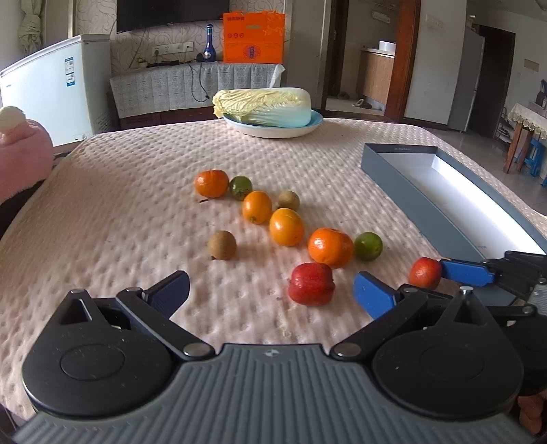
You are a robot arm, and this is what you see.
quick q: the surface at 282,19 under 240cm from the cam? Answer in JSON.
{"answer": true}
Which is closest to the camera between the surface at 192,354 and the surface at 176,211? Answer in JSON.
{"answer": "surface at 192,354"}
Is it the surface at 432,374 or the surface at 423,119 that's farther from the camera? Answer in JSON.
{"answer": "surface at 423,119"}
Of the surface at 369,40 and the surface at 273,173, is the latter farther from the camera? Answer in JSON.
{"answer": false}
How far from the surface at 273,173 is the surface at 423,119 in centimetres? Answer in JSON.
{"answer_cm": 296.2}
